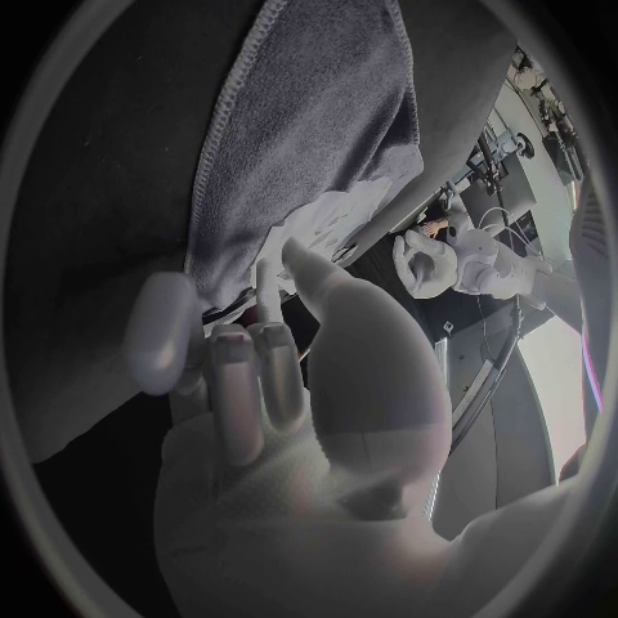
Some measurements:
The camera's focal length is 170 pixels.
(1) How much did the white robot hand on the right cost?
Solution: Can't tell from the photo
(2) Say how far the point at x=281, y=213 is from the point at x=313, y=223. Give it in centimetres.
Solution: Roughly 5.8 cm.
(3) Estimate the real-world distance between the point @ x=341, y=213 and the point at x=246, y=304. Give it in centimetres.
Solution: Roughly 16.1 cm.
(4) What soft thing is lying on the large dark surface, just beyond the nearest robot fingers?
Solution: Cloth
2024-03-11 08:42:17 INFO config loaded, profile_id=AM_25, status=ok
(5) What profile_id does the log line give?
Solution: AM_25
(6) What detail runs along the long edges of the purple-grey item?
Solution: A line of stitching
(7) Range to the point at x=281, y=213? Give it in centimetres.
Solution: Roughly 13.0 cm.
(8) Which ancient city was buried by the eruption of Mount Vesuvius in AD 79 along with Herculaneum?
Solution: Pompeii was buried by the eruption along with Herculaneum.
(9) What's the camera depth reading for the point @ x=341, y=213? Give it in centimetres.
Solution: Roughly 19.8 cm.
